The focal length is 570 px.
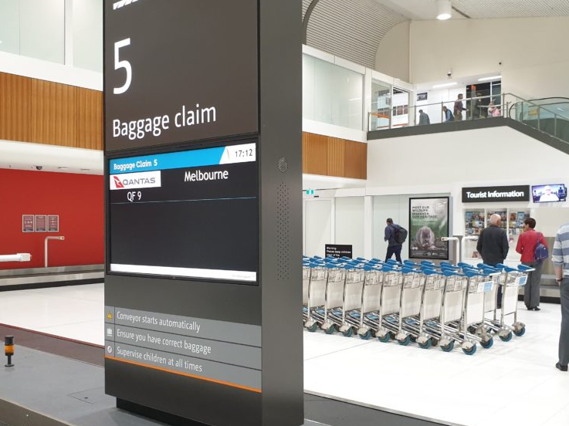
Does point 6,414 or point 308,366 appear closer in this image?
point 6,414

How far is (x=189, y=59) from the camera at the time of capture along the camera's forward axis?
3.02m

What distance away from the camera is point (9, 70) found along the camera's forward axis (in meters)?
9.77

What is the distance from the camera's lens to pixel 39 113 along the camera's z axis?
33.5 feet

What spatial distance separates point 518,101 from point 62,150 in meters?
11.5

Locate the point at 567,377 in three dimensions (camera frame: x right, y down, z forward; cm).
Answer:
(283, 165, 573)

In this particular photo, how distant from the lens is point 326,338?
7.80 metres

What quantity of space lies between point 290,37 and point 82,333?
622 cm

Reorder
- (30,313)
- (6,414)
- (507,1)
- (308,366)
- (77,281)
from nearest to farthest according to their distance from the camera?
(6,414) < (308,366) < (30,313) < (77,281) < (507,1)

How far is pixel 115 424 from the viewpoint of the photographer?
10.3ft

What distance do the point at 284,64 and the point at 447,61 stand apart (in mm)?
20151

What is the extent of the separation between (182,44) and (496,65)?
63.8ft

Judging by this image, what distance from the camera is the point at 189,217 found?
9.90 feet

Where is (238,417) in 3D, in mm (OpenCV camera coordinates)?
(-228, 1005, 2765)

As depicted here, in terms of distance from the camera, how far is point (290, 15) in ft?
9.51

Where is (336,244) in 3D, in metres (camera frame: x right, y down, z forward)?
(1.62, 0.97, 17.59)

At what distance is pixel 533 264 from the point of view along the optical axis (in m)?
10.2

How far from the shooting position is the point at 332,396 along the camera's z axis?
4.46 metres

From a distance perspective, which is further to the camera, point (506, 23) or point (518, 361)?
point (506, 23)

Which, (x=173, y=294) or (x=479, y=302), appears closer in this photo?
(x=173, y=294)

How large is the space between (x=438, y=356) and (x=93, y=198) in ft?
39.8

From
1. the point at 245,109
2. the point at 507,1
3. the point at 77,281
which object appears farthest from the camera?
the point at 507,1

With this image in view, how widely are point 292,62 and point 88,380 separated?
9.22 ft
